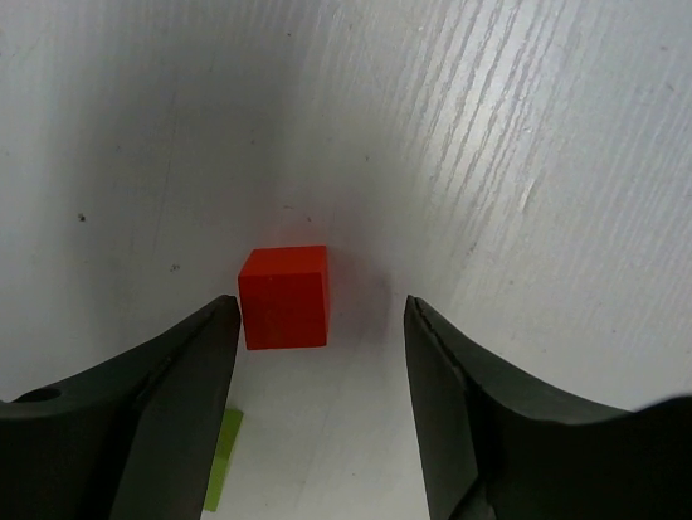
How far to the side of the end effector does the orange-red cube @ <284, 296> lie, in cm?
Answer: 1.0 left
